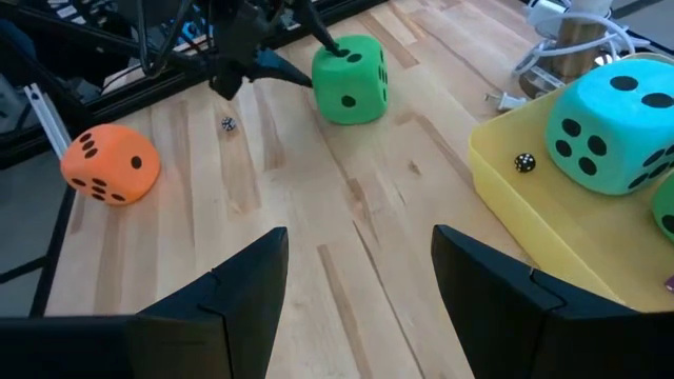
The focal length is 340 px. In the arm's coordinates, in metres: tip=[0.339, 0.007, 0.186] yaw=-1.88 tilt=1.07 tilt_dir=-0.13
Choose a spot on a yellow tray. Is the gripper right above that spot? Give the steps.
Yellow tray: at (588, 233)
Where the gripper would land: (431, 373)
Error right in the picture ≈ 0.146 m
Error up in the picture ≈ 0.099 m
Picture right, in the arm's axes = (cos(yaw), sin(yaw)) = (cos(-1.88), sin(-1.88)) = (-0.304, -0.953)
Picture up, in the arm's axes = (-sin(yaw), cos(yaw)) = (0.953, -0.304)
Move = error right · picture right + error up · picture up = 0.146 · (-0.304, -0.953) + 0.099 · (0.953, -0.304) = (0.050, -0.169) m
Target = tip + move = (0.339, 0.007) + (0.050, -0.169) = (0.389, -0.162) m
Distance to move = √(0.050² + (-0.169)²) = 0.176 m
Lined up (within 0.02 m)? 0.176 ≥ 0.02, so no
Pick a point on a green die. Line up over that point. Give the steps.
Green die: at (350, 75)
Where the gripper would land: (431, 373)
Error right in the picture ≈ -0.033 m
Error up in the picture ≈ 0.283 m
Picture right, in the arm's axes = (cos(yaw), sin(yaw)) = (cos(-1.88), sin(-1.88)) = (-0.304, -0.953)
Picture up, in the arm's axes = (-sin(yaw), cos(yaw)) = (0.953, -0.304)
Move = error right · picture right + error up · picture up = -0.033 · (-0.304, -0.953) + 0.283 · (0.953, -0.304) = (0.280, -0.055) m
Target = tip + move = (0.339, 0.007) + (0.280, -0.055) = (0.619, -0.048) m
Distance to move = √(0.280² + (-0.055)²) = 0.285 m
Lined up to begin with (within 0.02 m)? 0.285 ≥ 0.02, so no
